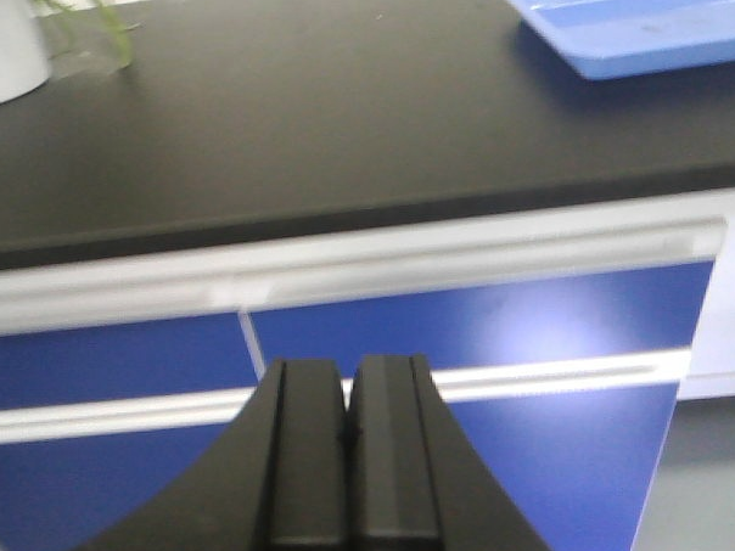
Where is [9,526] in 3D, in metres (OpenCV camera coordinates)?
(-0.390, 0.273, 0.657)

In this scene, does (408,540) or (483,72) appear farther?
(483,72)

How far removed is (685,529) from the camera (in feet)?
3.662

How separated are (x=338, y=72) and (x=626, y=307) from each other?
352 mm

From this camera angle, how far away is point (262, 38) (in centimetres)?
73.8

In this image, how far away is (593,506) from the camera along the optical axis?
2.196 ft

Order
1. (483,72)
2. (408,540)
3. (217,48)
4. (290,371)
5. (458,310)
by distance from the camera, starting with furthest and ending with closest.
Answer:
(217,48)
(483,72)
(458,310)
(290,371)
(408,540)

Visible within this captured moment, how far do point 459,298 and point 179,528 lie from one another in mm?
418

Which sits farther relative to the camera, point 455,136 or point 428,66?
point 428,66

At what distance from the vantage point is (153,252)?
42.8 centimetres

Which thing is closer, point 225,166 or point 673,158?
point 673,158

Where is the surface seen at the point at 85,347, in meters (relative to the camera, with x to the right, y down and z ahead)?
(-0.236, 0.060, 0.502)

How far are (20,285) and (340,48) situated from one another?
16.38 inches

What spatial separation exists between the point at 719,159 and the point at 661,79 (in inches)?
5.17

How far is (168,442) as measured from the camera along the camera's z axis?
0.577 m

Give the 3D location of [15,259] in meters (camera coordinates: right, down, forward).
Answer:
(-0.253, -0.011, 0.426)

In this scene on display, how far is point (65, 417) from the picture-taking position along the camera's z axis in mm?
554

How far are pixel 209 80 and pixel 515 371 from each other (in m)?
0.431

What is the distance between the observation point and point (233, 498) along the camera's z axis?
0.077 metres

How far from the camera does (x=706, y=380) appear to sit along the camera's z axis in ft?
4.153

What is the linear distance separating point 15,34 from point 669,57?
637 millimetres

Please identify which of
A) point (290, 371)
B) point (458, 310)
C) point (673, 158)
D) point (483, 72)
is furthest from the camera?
point (483, 72)

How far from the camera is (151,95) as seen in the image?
62.4cm
